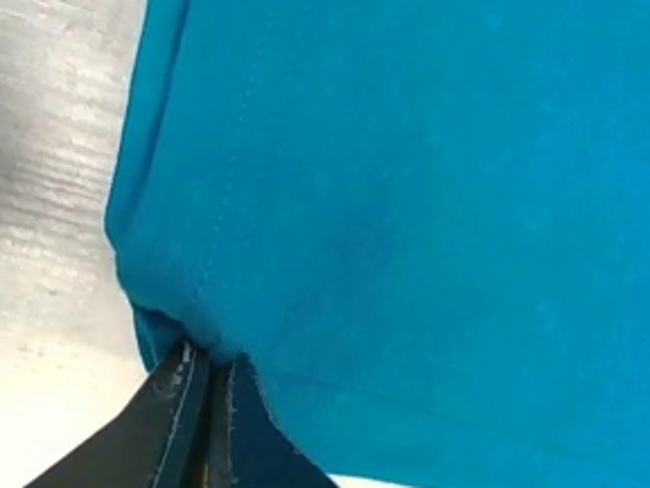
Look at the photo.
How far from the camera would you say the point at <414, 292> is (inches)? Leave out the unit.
7.2
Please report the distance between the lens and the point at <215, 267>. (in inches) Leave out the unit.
6.9
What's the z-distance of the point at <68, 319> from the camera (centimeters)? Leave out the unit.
18.0
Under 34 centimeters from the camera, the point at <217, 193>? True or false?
True
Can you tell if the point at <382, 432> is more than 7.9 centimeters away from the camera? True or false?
True
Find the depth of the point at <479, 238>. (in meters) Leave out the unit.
0.180
